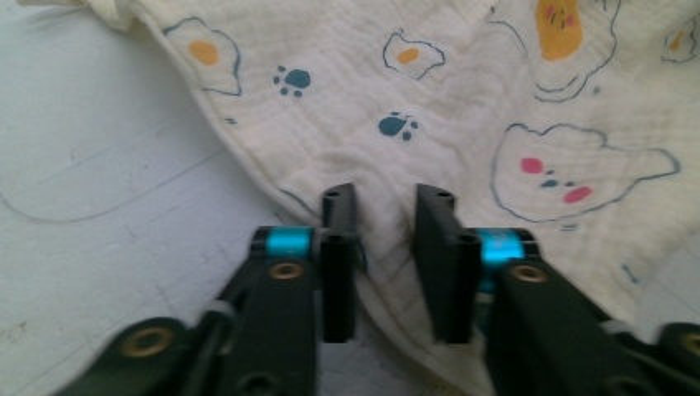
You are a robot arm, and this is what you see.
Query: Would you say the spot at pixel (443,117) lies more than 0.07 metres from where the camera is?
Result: yes
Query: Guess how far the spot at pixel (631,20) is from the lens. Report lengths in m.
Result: 0.169 metres
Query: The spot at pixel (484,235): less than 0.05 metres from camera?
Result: no
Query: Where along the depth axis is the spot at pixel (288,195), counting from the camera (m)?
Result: 0.099 metres
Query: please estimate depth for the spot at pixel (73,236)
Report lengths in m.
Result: 0.108 metres
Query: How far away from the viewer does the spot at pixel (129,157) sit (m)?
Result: 0.123 metres
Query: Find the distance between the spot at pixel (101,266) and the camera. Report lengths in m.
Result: 0.104 metres
